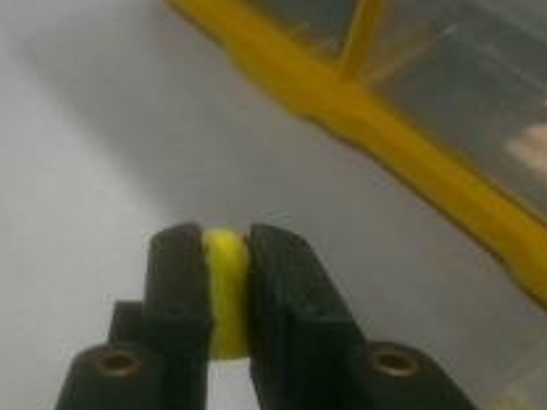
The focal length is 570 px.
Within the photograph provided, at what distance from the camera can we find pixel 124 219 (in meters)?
0.233

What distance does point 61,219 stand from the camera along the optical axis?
228 millimetres

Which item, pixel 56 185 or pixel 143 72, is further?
pixel 143 72

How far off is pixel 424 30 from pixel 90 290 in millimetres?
160

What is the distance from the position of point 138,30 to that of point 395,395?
0.922ft

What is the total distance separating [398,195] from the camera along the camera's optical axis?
0.854 ft

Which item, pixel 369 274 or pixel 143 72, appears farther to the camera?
pixel 143 72

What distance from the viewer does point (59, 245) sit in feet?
0.723

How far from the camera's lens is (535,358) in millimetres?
223

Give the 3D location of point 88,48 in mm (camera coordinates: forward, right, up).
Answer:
(293, -98, 83)

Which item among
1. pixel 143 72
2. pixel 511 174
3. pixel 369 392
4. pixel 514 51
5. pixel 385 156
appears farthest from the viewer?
pixel 143 72

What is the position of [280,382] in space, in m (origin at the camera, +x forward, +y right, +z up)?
(0.077, 0.001, -0.024)

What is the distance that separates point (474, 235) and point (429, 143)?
42 mm

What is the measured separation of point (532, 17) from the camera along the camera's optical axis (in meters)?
0.181

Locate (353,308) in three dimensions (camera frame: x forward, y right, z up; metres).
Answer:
(0.224, 0.029, -0.040)

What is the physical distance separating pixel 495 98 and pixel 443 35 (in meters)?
0.030

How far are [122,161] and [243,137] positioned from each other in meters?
0.057

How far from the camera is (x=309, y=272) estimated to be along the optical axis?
3.40 inches

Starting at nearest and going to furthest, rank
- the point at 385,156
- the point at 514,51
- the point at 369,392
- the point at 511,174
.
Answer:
the point at 369,392 → the point at 514,51 → the point at 511,174 → the point at 385,156

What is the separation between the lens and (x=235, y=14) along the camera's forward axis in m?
0.287

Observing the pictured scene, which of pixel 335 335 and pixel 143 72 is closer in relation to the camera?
pixel 335 335

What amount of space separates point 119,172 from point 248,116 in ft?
0.225

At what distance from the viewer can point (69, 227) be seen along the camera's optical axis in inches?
8.90
